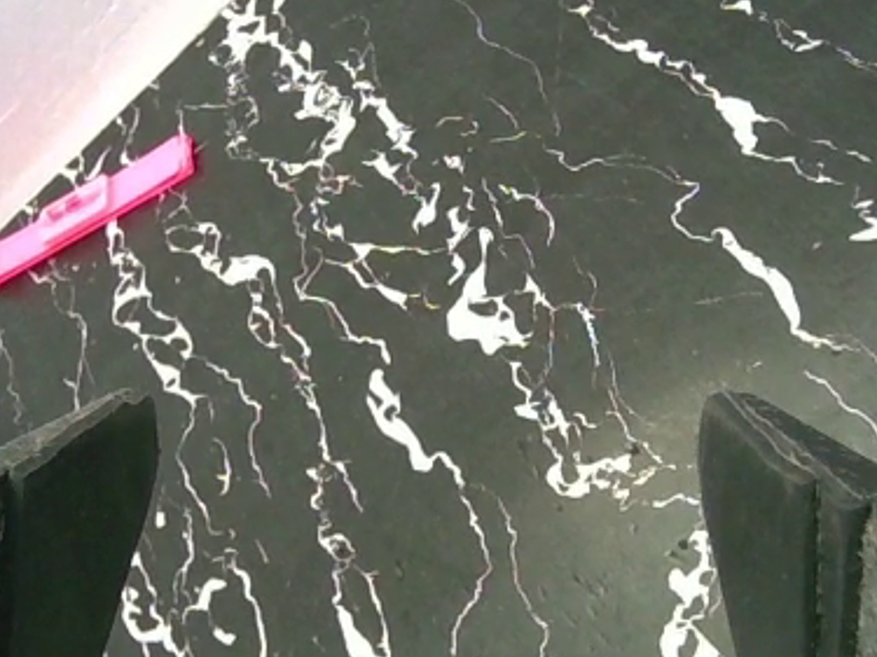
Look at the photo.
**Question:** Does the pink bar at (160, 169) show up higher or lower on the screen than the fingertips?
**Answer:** higher

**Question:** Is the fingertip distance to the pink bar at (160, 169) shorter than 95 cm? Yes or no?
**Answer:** yes

